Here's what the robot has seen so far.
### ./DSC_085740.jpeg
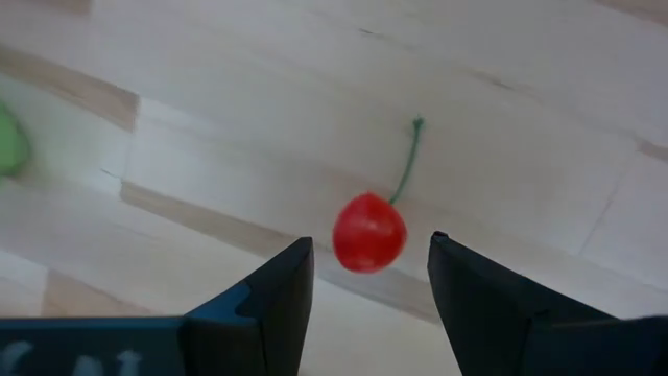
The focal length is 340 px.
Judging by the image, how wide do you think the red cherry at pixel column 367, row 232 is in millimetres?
The width across the red cherry at pixel column 367, row 232 works out to 25 mm.
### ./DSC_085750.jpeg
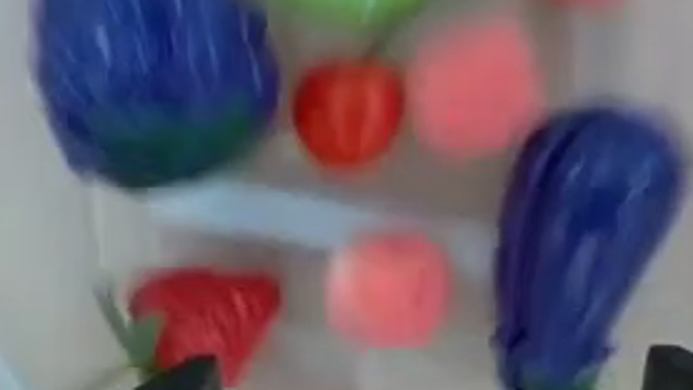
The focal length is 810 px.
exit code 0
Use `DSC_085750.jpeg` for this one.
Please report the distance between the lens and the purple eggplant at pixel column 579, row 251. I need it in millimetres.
The purple eggplant at pixel column 579, row 251 appears at a camera distance of 165 mm.
